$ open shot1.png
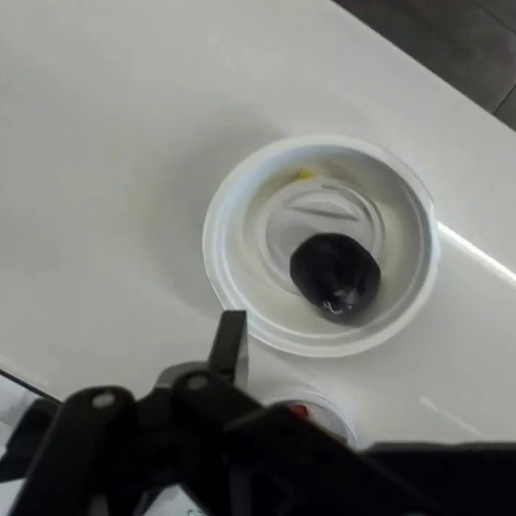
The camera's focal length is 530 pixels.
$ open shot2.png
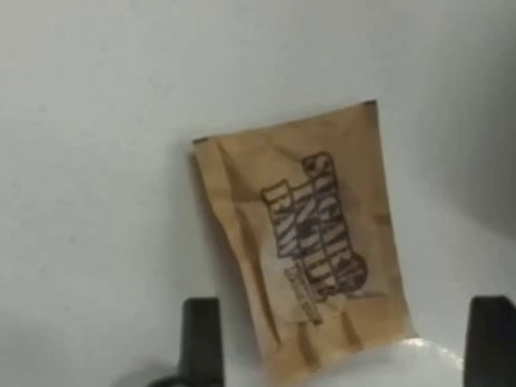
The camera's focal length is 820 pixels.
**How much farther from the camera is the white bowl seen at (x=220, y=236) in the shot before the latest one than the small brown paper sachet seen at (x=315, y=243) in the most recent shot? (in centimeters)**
14.6cm

